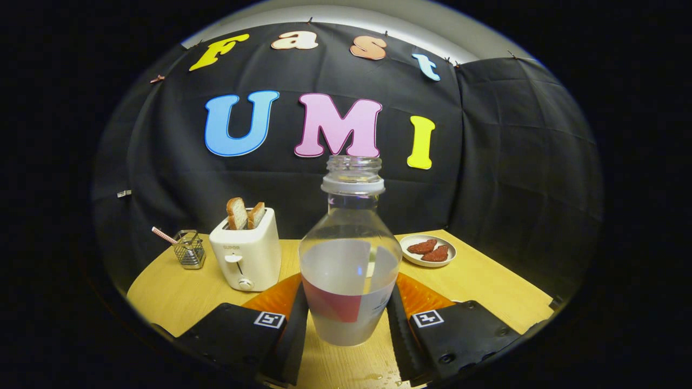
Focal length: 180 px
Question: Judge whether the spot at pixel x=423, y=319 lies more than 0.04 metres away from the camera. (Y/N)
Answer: Y.

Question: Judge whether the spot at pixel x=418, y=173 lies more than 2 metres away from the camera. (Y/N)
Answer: N.

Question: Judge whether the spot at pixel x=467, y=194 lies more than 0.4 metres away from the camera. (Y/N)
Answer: Y.

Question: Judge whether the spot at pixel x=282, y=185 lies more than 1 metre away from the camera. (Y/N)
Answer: N.

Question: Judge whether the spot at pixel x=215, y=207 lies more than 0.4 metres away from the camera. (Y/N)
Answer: Y.

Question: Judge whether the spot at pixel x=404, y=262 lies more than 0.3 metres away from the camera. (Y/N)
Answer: Y.

